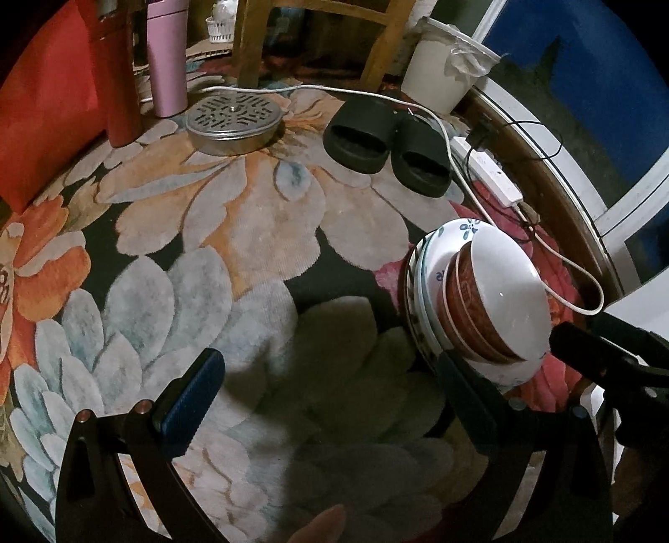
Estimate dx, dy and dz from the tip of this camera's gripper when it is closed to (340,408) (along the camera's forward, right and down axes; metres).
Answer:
(0.067, 0.006, 0.075)

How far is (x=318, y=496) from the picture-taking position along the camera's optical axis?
15.6 centimetres

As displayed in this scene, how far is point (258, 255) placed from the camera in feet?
0.79

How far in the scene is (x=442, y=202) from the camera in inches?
13.90

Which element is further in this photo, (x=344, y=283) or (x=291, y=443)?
(x=344, y=283)

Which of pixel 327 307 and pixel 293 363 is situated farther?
pixel 327 307

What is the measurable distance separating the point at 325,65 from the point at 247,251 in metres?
0.63

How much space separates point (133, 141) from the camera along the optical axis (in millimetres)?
266

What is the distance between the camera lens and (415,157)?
338 millimetres

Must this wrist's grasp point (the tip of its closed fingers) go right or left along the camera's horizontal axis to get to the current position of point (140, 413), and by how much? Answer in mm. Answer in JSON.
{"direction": "left", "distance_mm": 65}

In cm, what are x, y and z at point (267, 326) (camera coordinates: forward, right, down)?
(21.3, -5.7, 4.1)

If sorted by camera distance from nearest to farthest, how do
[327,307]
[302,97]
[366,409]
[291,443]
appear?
1. [291,443]
2. [366,409]
3. [327,307]
4. [302,97]

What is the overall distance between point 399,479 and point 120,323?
0.29 m

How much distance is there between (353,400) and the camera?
0.665 ft

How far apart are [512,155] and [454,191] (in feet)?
1.13

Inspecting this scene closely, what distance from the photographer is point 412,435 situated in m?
0.20

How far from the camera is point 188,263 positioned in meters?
0.22

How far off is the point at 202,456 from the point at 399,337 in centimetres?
21.1

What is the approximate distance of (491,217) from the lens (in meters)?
0.38

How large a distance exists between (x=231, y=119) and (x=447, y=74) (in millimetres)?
530

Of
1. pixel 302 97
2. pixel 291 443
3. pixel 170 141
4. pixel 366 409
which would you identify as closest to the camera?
pixel 291 443

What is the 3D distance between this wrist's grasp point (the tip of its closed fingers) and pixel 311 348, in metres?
0.09

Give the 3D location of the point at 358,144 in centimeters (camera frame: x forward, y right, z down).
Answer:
(34.5, 3.8, -20.0)

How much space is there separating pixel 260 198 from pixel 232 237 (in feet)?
0.20

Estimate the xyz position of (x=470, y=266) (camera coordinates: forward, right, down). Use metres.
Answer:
(0.155, 0.092, -0.008)

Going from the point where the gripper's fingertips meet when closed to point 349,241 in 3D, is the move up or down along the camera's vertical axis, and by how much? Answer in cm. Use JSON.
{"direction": "up", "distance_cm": 7.4}

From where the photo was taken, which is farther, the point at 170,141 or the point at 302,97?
the point at 302,97
